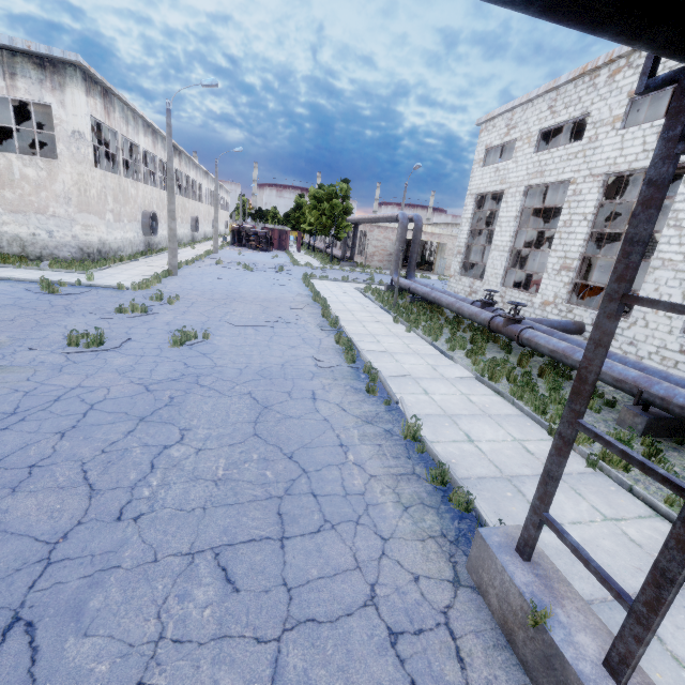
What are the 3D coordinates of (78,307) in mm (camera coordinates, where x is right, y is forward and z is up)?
(-9153, 11883, 1207)

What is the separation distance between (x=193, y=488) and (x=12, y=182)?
896 inches

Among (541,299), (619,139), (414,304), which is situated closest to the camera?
(619,139)

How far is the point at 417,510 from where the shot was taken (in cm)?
474

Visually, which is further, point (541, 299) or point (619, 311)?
point (541, 299)

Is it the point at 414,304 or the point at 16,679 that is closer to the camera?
the point at 16,679

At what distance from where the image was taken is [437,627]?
3309 mm

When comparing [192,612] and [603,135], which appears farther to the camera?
[603,135]

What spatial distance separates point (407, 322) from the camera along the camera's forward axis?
15.5 metres

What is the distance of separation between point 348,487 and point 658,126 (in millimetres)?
15618

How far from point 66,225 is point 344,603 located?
23680 mm

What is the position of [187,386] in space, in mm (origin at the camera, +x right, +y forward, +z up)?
(-3318, 7348, -953)

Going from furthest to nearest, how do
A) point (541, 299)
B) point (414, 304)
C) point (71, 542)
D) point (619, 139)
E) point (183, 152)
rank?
point (183, 152) > point (414, 304) > point (541, 299) > point (619, 139) > point (71, 542)

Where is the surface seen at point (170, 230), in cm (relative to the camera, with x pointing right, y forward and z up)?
(-973, 1939, 633)

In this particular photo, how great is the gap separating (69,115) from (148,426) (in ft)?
67.4

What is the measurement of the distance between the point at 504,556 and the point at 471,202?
22.7 m

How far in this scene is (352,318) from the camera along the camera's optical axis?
15.2 meters

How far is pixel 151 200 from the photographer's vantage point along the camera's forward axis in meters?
28.7

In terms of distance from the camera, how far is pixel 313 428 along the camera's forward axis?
638 centimetres

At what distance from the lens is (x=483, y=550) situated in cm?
366

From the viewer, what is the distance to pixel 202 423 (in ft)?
20.1

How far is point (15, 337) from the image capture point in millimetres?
8766

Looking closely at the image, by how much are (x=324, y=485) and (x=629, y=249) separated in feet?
14.4
